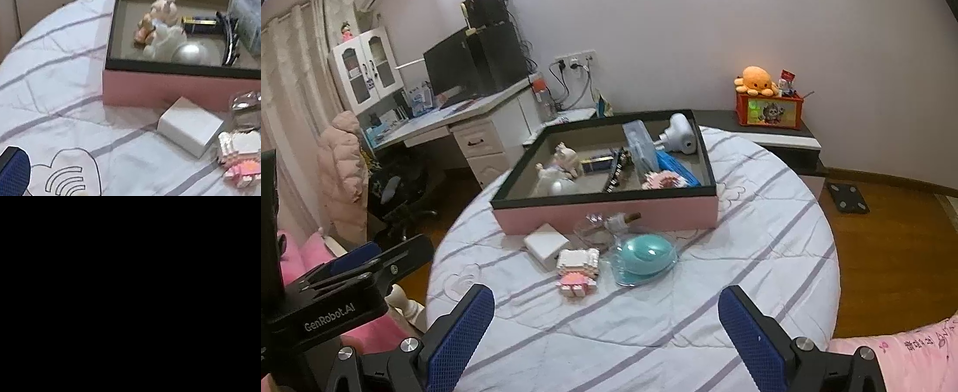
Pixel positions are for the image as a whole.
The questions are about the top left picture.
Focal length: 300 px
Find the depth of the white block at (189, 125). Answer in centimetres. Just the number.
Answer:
26.1
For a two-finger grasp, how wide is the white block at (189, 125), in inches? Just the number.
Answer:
2.0
